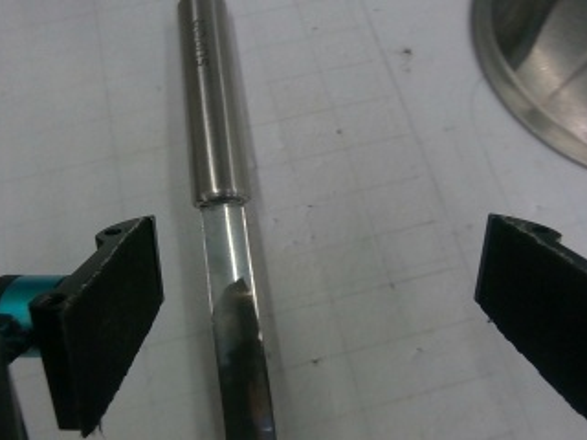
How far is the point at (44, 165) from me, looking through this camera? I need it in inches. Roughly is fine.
Approximately 6 inches.

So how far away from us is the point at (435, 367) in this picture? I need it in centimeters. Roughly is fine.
15 centimeters from the camera.

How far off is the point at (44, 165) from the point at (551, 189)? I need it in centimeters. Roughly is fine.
About 21 centimeters, straight-line.

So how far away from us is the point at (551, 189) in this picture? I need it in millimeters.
Close to 168 millimeters.

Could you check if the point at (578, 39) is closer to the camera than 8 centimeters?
No

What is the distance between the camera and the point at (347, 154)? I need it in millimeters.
169 millimeters or so.

